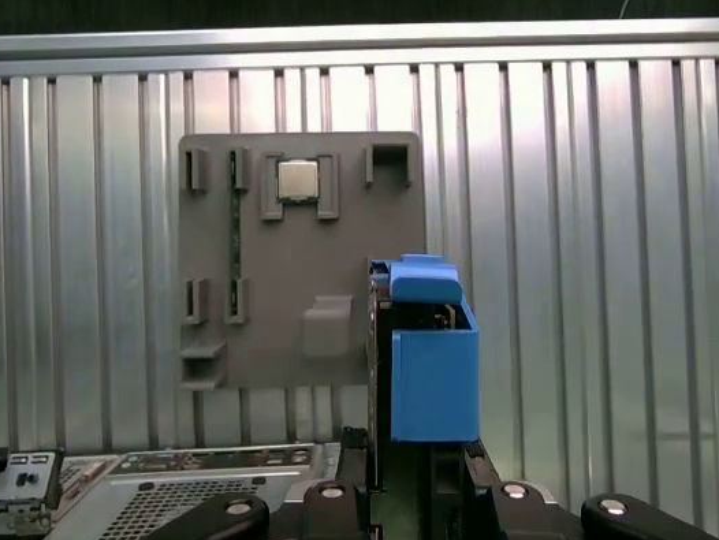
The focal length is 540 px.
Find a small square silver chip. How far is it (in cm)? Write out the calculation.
Pixel: (298, 174)
Endpoints: (297, 160), (297, 200)
Apparent size = 200 − 160 = 40 px
Physical size ≈ 3.3 cm
Depth = focal length × physical size ÷ apparent size = 540 × 3.3 ÷ 40 = 44.5 cm
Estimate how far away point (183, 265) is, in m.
0.456
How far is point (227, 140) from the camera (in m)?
0.460
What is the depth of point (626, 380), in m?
0.475
